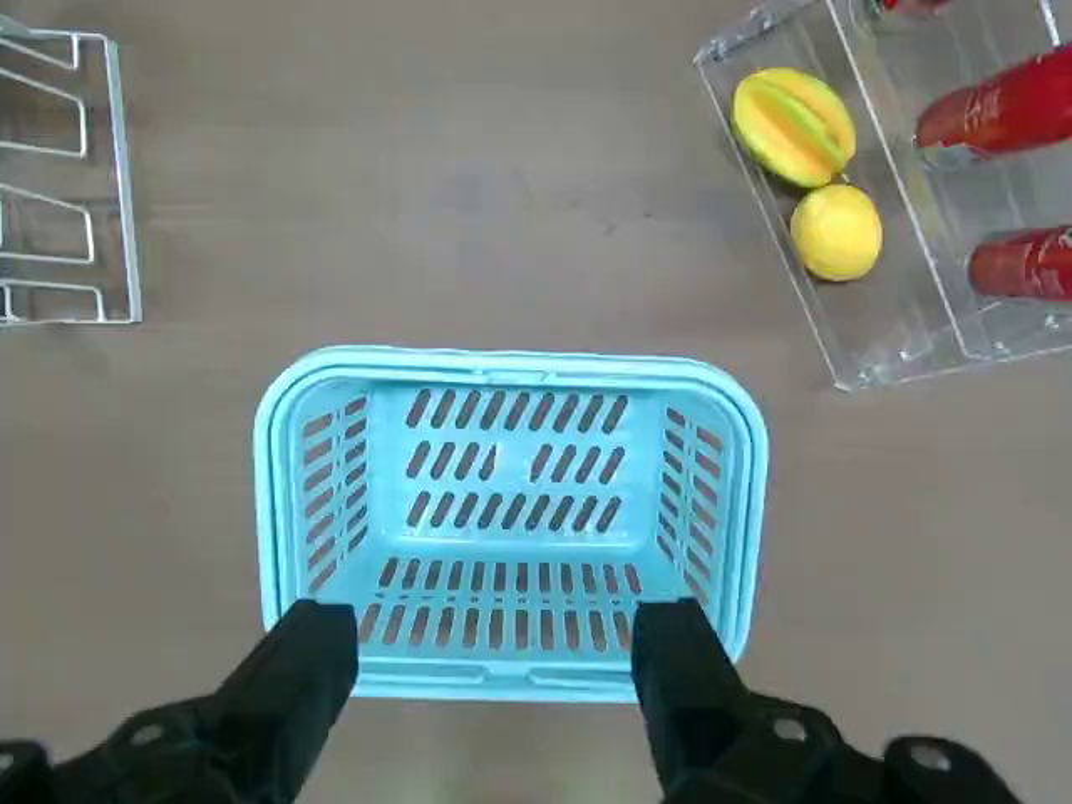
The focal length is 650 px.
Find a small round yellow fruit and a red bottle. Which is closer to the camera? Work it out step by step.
Small round yellow fruit: pixel (834, 226), depth ~ 49.6 cm
Red bottle: pixel (1017, 109), depth ~ 37.0 cm
Comparison: 37.0 < 49.6
Closer to the camera: red bottle
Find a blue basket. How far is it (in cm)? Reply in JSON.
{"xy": [493, 503], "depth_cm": 59.7}
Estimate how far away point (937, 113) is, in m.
0.440
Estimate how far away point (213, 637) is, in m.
0.621
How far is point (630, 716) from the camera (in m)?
0.644
